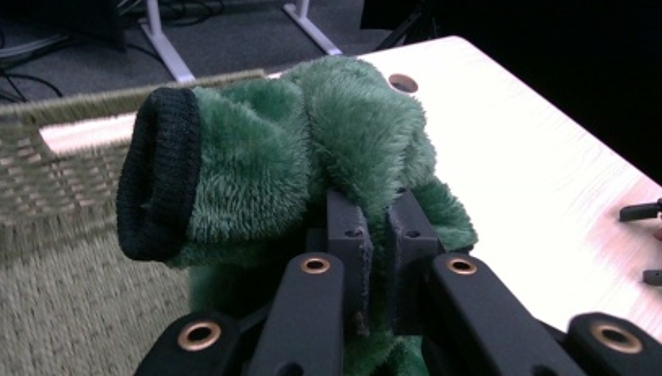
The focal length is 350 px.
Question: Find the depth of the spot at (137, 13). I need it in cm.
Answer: 166.9 centimeters

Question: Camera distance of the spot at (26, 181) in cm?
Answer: 27.4 centimeters

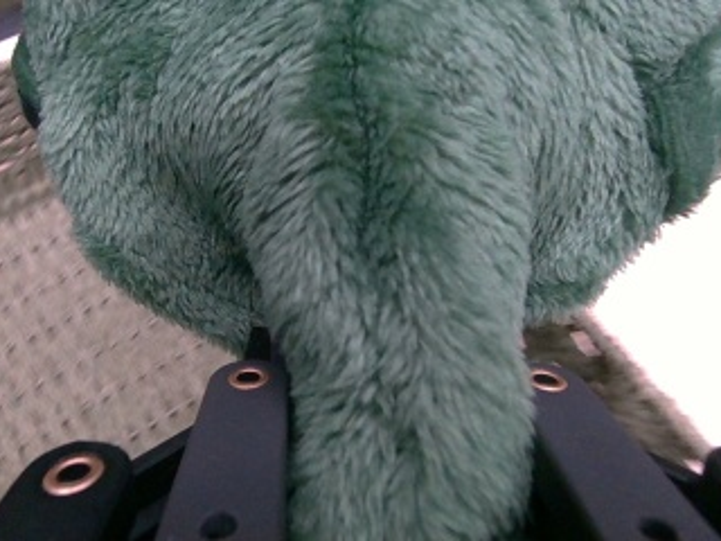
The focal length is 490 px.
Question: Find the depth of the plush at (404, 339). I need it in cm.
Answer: 6.7 centimeters

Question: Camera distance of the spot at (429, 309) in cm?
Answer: 6.8 centimeters

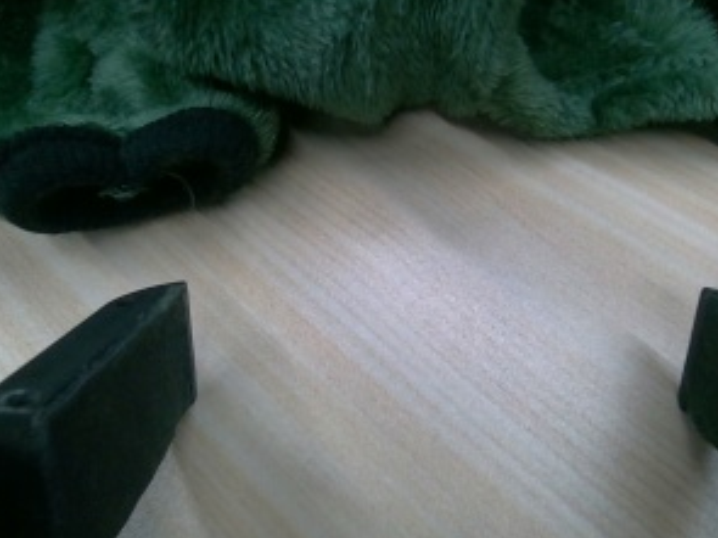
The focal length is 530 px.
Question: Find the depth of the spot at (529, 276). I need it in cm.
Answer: 10.9 centimeters

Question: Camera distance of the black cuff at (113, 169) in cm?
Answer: 9.9 centimeters

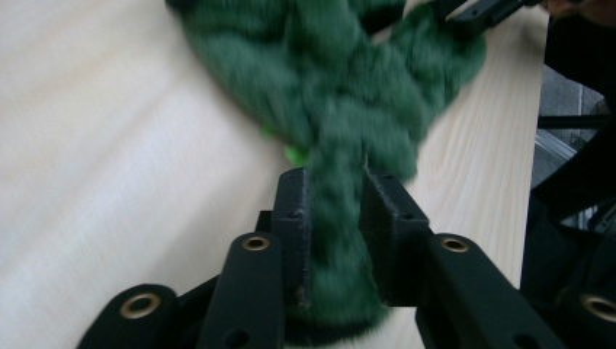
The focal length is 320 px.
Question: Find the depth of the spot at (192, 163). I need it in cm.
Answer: 15.3 centimeters

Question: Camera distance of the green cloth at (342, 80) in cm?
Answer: 17.1 centimeters

